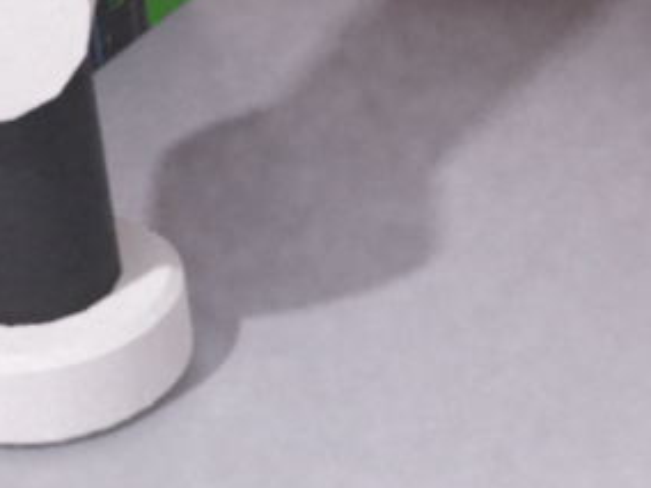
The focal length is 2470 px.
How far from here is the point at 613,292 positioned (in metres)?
0.855

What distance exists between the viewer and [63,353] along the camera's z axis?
2.604ft

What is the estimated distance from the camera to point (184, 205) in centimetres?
93.2

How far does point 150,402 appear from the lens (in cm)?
81.7
